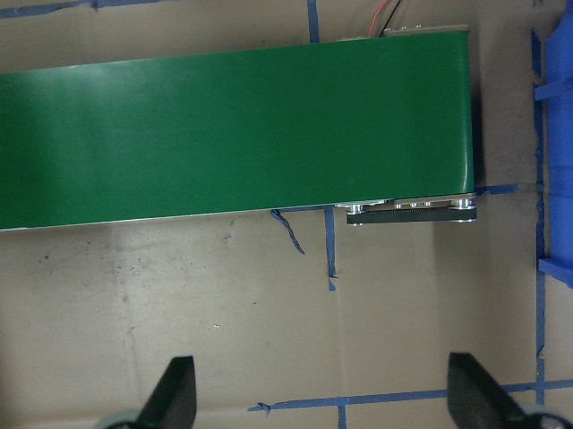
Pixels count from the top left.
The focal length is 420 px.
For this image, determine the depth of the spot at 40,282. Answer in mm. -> Maybe 488 millimeters.
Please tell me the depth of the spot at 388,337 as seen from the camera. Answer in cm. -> The camera is 49.1 centimeters from the spot at 388,337.
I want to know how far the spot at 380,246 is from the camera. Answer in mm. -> About 478 millimeters from the camera.
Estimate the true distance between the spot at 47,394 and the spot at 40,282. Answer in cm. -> About 14.1 centimeters, straight-line.
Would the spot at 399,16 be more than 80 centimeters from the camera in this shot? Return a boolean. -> false
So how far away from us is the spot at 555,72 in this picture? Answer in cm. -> The spot at 555,72 sits about 43.0 centimeters away.
